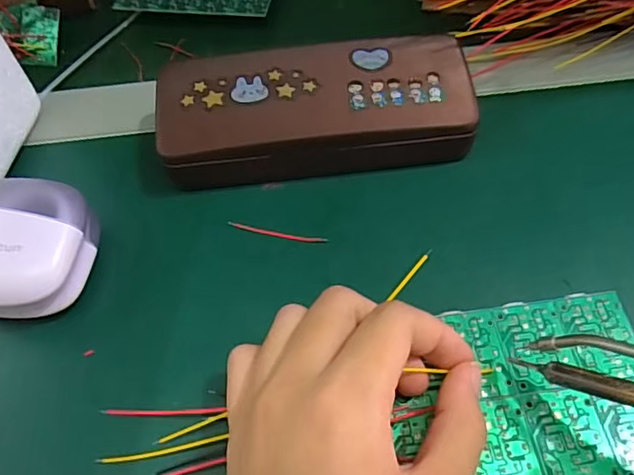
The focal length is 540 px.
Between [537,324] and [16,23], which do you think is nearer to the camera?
[537,324]

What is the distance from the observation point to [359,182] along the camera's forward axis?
26.8cm

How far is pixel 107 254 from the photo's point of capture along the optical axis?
255 millimetres

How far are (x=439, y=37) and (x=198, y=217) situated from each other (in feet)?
0.494

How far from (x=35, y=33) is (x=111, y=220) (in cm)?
16.1

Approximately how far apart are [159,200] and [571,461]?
0.696ft

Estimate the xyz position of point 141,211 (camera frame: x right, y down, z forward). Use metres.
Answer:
(-0.088, -0.013, 0.270)

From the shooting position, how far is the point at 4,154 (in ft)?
0.894

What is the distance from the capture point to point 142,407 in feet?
0.710

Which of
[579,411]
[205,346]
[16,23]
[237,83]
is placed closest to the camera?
[579,411]

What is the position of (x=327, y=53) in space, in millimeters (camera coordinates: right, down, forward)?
(5, -92, 267)

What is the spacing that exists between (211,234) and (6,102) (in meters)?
0.124

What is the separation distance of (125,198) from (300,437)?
6.89 inches

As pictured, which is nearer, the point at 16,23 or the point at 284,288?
the point at 284,288

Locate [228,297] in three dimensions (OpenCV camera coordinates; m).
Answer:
(-0.039, 0.026, 0.239)

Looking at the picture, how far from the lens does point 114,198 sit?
0.903 ft

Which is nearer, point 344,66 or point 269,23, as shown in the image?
point 344,66

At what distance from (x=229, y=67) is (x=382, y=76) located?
0.246 ft

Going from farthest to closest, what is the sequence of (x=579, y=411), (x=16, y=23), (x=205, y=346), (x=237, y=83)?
(x=16, y=23) > (x=237, y=83) > (x=205, y=346) > (x=579, y=411)

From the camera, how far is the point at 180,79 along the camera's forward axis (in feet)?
0.860

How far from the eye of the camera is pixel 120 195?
27.6 centimetres

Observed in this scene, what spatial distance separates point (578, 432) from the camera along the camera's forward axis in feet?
0.630

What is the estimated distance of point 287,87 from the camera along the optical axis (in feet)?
0.847
